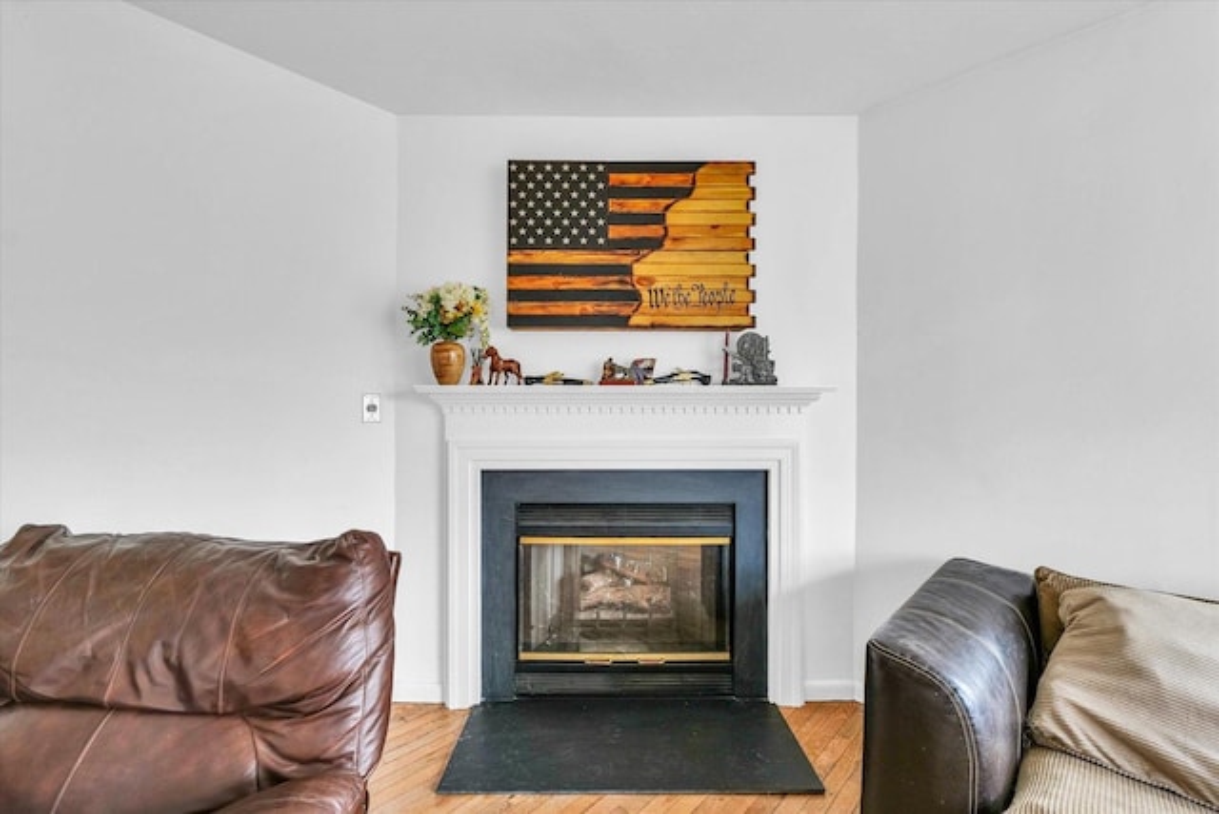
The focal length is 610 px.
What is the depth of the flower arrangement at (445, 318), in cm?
239.3
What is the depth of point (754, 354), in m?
2.533
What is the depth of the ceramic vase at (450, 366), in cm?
244.5
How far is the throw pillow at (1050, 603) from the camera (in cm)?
171.1
